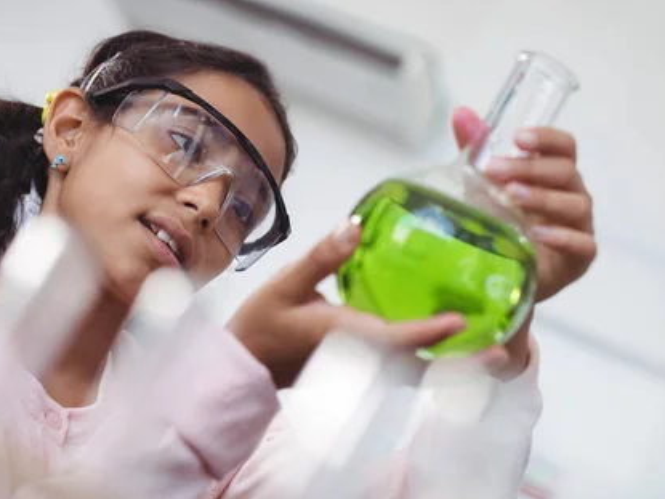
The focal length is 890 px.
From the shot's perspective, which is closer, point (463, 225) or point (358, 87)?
point (463, 225)

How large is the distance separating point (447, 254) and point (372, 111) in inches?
16.3

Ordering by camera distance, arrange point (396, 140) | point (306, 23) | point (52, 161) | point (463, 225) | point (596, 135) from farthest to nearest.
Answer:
point (596, 135) > point (306, 23) > point (396, 140) > point (52, 161) > point (463, 225)

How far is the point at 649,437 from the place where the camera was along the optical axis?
1204 millimetres

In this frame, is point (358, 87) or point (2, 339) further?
point (358, 87)

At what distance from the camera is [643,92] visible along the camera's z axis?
1.01 m

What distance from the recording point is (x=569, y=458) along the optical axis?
2.63ft

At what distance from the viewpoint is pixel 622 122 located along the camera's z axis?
104 centimetres

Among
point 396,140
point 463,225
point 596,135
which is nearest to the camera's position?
point 463,225

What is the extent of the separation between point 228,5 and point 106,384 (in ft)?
1.67

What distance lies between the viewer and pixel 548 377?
806 millimetres

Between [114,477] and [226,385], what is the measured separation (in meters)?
0.05

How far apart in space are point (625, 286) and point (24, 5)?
0.85 m

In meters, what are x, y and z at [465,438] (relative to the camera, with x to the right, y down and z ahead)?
(0.06, 0.08, 0.38)

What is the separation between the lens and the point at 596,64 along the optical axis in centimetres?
100

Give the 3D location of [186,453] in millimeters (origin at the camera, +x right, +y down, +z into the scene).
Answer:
(-47, 66, 288)

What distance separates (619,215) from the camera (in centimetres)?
116

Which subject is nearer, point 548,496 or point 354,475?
point 354,475

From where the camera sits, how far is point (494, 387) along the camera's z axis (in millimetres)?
368

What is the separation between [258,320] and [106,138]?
0.36ft

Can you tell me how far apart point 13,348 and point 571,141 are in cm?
23

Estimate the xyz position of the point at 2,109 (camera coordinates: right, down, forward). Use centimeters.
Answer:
(-15, -6, 40)

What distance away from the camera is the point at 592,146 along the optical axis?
1.04 m
